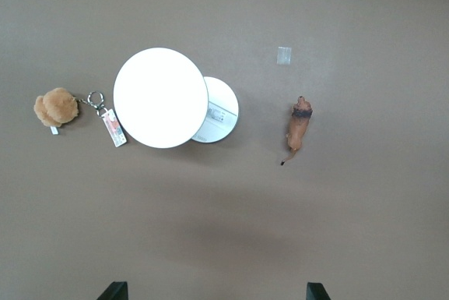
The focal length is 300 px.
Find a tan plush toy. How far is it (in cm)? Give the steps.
Position in the image: (56, 107)
Endpoints: (38, 117), (74, 98)
Size in pixels = sqrt((74 - 38)**2 + (117 - 98)**2) = 41 px
True size ~ 7.6 cm
Depth = focal length * true size / size in pixels = 300 * 7.6 / 41 = 55.6 cm
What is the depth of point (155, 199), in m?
0.619
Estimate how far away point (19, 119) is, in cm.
60.5
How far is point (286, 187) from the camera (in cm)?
59.8
